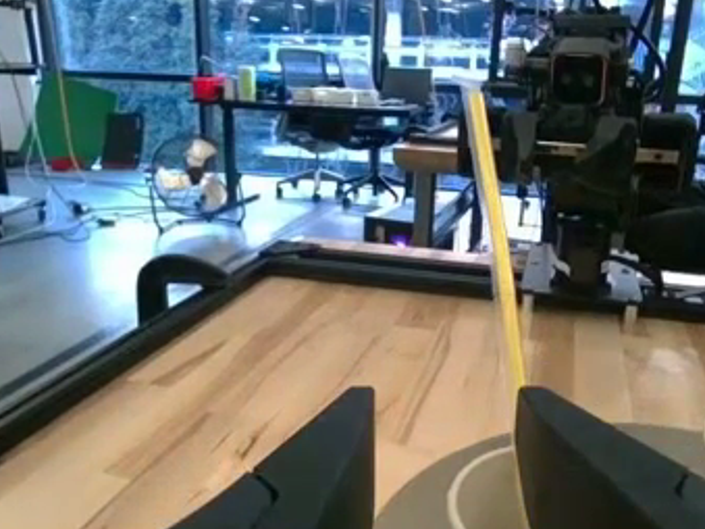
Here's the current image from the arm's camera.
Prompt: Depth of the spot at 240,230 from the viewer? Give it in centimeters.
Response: 419.1 centimeters.

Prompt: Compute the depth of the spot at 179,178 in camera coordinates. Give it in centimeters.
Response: 462.1 centimeters.

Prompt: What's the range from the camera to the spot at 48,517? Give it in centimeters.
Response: 38.3 centimeters.

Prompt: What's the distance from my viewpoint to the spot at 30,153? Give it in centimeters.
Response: 515.7 centimeters.

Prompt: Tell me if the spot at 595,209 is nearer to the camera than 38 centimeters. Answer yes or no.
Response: No.

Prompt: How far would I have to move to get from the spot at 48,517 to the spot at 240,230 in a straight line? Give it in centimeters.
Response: 385.7 centimeters.

